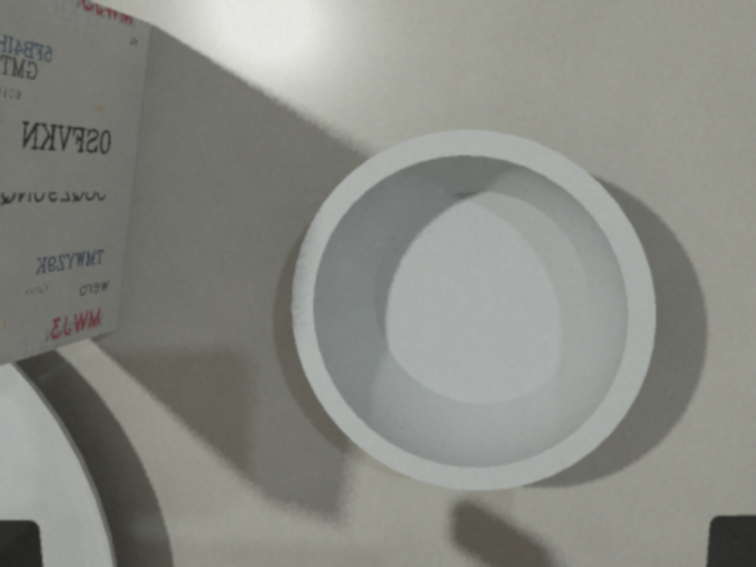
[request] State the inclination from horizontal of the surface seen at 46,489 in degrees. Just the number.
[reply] 0
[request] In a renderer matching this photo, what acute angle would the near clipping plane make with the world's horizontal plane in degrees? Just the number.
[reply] 18
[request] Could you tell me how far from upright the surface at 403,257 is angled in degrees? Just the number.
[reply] 90
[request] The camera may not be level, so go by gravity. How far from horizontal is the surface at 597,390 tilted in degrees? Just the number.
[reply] 78
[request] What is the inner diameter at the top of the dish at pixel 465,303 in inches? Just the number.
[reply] 2.5
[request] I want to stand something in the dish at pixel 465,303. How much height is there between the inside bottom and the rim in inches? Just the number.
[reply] 0.8
